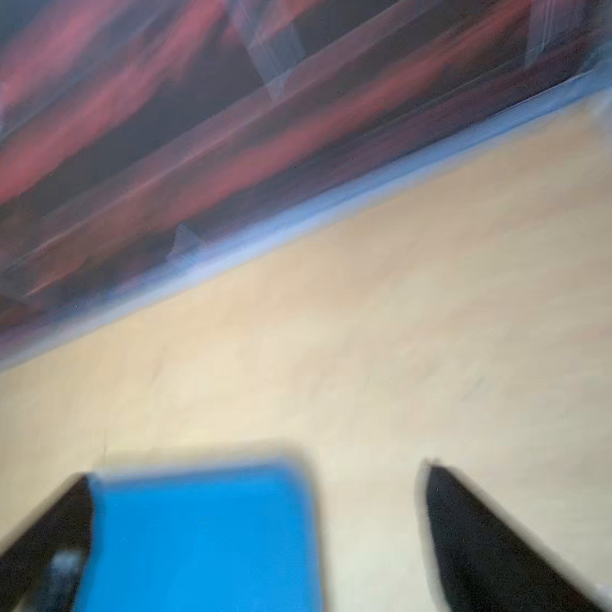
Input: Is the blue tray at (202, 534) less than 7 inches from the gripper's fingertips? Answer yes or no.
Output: No.
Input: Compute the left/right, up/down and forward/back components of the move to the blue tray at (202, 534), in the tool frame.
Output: Left 2.2 inches; down 11.2 inches; forward 6.2 inches.
